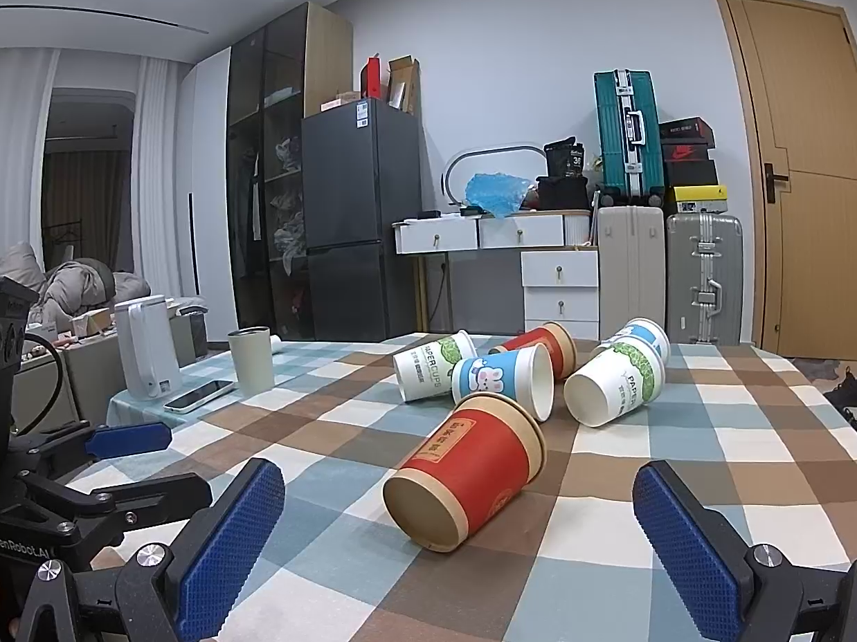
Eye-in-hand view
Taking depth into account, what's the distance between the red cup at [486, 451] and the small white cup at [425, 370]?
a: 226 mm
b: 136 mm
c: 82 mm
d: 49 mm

a

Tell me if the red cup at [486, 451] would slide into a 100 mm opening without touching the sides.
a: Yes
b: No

a

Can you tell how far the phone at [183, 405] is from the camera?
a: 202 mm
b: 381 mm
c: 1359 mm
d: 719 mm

d

